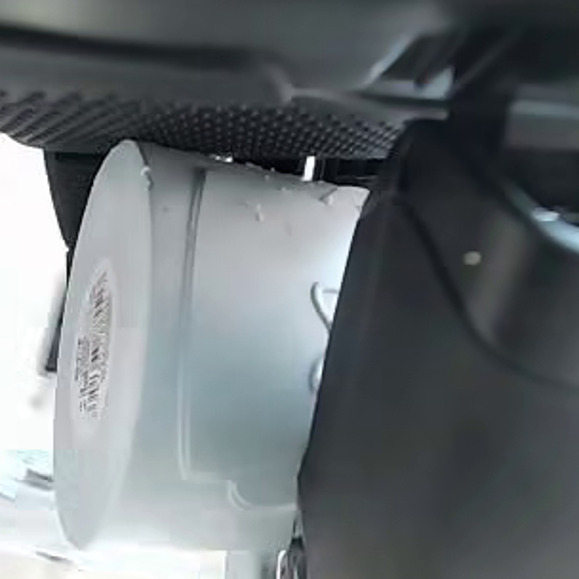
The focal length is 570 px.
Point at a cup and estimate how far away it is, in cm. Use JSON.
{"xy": [181, 355], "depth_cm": 6.8}
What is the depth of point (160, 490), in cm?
7.1
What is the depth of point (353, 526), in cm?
6.2
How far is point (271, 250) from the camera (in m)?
0.07
